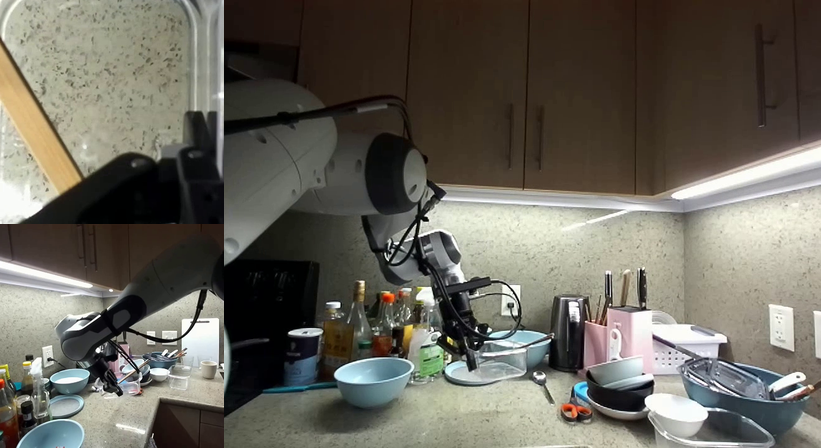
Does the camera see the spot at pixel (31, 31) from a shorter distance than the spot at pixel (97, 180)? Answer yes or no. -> No
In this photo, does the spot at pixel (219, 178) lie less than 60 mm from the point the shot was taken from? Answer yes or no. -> No
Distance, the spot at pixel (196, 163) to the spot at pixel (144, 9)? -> Approximately 213 mm
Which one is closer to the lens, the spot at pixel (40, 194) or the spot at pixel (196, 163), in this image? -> The spot at pixel (196, 163)
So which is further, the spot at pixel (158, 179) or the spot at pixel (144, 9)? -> The spot at pixel (144, 9)
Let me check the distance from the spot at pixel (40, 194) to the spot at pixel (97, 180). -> Approximately 202 mm
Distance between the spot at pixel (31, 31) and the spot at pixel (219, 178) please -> Approximately 257 mm
